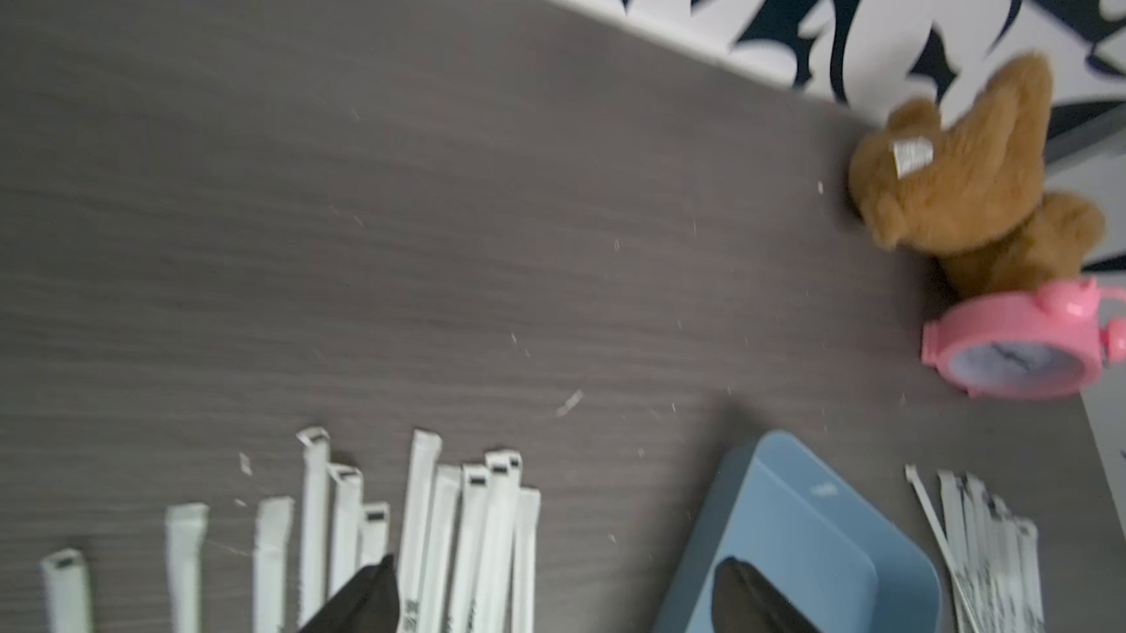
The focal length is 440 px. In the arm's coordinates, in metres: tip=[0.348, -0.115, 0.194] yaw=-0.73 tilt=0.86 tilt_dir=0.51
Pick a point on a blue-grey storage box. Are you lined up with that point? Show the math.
Blue-grey storage box: at (785, 516)
Where the gripper would land, going straight down: (439, 540)
Error right in the image: about 0.253 m
Error up in the image: about 0.009 m
Image right, in the arm's axes = (cos(yaw), sin(yaw)) = (cos(-0.73), sin(-0.73)) = (0.745, -0.667)
Image up, in the arm's axes = (-sin(yaw), cos(yaw)) = (0.667, 0.745)
Move = error right * image right + error up * image up = 0.253 * (0.745, -0.667) + 0.009 * (0.667, 0.745) = (0.194, -0.162) m
Target = tip + move = (0.348, -0.115) + (0.194, -0.162) = (0.542, -0.277) m
Length of the move = sqrt(0.194^2 + (-0.162)^2) = 0.253 m
Lined up (within 0.02 m)? 0.253 >= 0.02, so no
